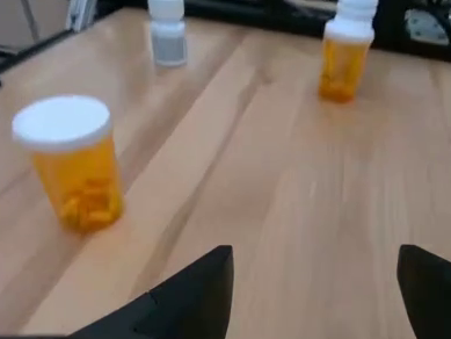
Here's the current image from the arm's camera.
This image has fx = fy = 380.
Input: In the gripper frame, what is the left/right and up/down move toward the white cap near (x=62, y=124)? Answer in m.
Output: Left by 0.117m, then up by 0.024m.
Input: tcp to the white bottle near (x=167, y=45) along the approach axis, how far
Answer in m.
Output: 0.310m.
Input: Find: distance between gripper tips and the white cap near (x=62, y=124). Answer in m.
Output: 0.147m.
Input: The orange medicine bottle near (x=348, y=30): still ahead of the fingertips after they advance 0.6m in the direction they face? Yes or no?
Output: No.
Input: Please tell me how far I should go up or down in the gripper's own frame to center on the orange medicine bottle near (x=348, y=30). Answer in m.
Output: Up by 0.076m.
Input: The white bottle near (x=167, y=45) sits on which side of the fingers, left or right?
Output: Left.
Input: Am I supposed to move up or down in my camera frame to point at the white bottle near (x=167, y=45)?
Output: Up.
